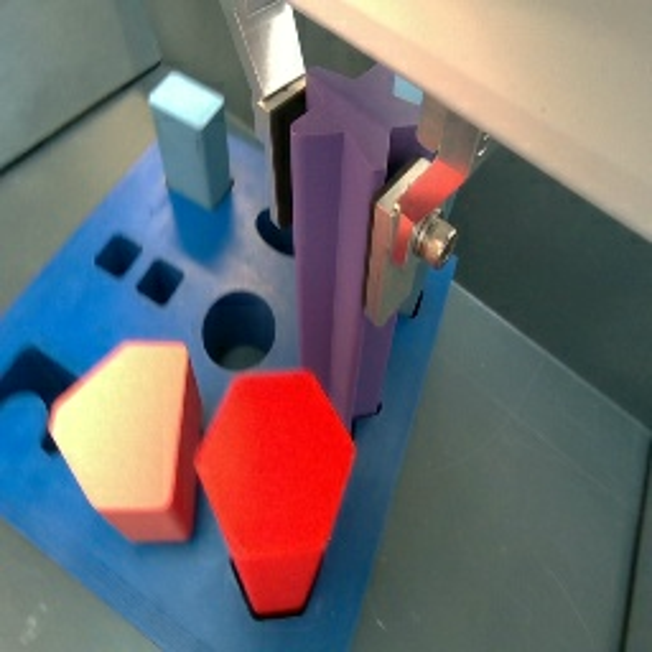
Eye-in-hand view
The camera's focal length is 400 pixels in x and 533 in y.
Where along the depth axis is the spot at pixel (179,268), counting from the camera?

25.1 centimetres

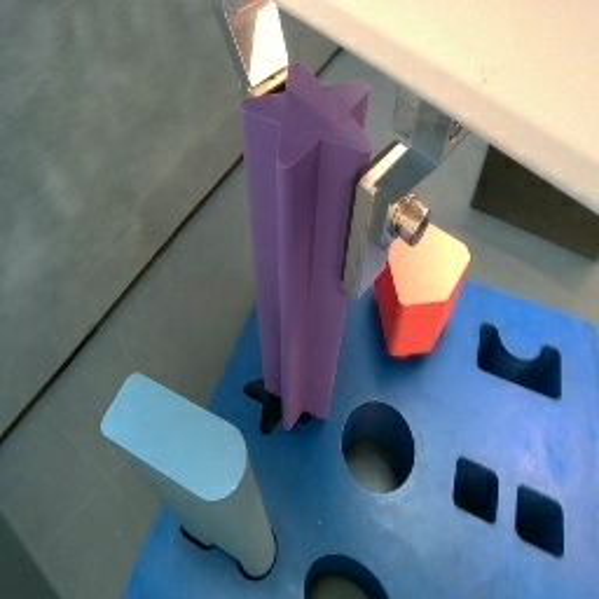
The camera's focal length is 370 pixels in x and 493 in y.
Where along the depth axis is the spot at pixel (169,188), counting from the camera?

38.3 centimetres

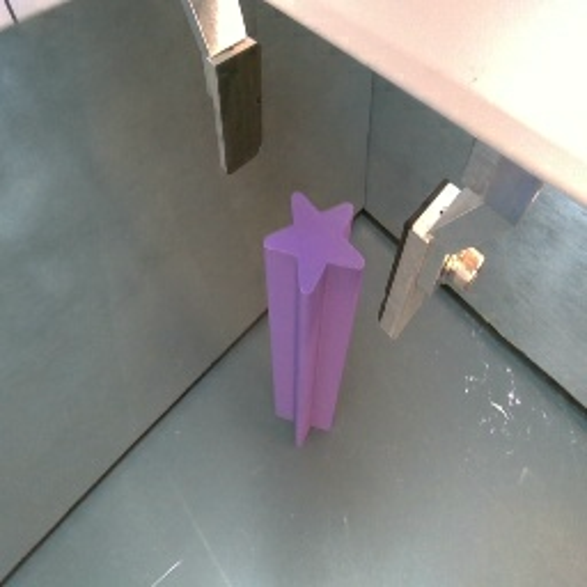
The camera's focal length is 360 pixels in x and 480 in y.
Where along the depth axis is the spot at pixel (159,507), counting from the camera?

24.9 centimetres

